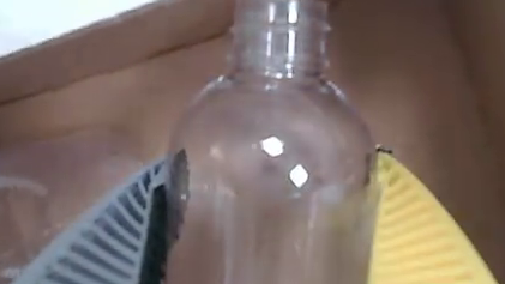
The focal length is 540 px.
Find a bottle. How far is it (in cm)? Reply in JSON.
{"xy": [269, 265], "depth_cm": 9.4}
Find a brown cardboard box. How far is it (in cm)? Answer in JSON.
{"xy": [450, 61], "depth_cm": 15.3}
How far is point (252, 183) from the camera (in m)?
0.10
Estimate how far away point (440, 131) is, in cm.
15.5
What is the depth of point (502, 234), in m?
0.15
